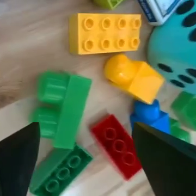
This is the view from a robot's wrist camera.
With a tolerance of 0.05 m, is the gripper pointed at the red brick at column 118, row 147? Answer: nope
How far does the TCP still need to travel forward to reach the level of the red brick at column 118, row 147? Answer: The red brick at column 118, row 147: 6.6 cm.
